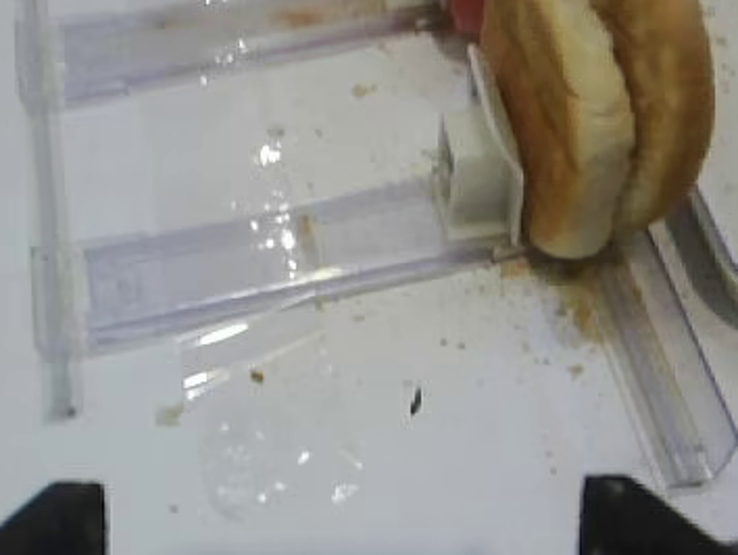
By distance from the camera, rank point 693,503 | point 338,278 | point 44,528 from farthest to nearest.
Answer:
point 338,278, point 693,503, point 44,528

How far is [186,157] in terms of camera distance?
0.348 m

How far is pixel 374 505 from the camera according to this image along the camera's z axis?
28.2cm

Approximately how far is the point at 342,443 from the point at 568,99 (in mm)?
113

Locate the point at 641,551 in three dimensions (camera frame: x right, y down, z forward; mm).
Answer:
(26, 26, 97)

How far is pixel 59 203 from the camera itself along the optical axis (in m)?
0.341

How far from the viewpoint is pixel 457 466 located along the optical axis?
0.940 feet

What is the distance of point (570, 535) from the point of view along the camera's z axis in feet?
0.902

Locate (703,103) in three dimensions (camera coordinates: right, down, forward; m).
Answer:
(0.078, -0.040, 0.243)

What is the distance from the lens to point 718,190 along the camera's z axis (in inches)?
12.84

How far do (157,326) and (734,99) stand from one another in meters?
0.202

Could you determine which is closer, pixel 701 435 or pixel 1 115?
pixel 701 435

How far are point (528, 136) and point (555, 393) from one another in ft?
0.242

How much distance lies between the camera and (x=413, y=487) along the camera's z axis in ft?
0.931

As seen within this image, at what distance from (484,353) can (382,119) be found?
0.312 feet

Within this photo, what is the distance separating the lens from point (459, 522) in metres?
0.278

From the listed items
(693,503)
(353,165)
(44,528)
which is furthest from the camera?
(353,165)

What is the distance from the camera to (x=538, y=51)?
26.7 centimetres

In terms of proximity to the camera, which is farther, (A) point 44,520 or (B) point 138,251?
(B) point 138,251

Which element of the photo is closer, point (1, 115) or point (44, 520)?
point (44, 520)

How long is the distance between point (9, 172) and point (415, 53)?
5.81 inches

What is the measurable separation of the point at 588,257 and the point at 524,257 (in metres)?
0.020

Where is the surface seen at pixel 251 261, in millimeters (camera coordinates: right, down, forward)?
(-38, -5, 324)
